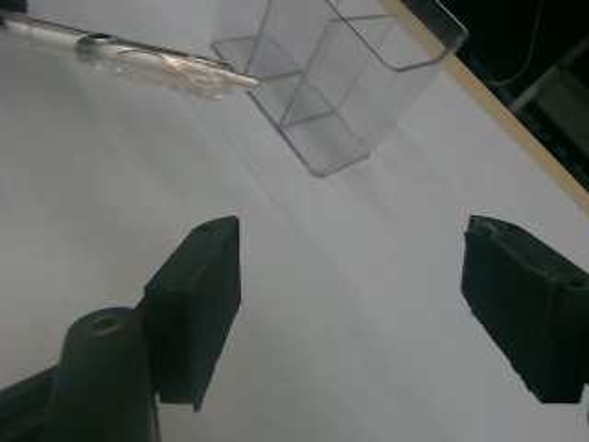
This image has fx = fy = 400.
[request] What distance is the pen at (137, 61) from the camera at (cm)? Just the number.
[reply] 14.7
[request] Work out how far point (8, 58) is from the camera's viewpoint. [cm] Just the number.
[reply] 21.3
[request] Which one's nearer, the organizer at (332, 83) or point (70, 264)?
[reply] point (70, 264)
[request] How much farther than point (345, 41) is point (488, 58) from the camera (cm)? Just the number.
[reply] 142.6
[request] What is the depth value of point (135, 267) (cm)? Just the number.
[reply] 18.0
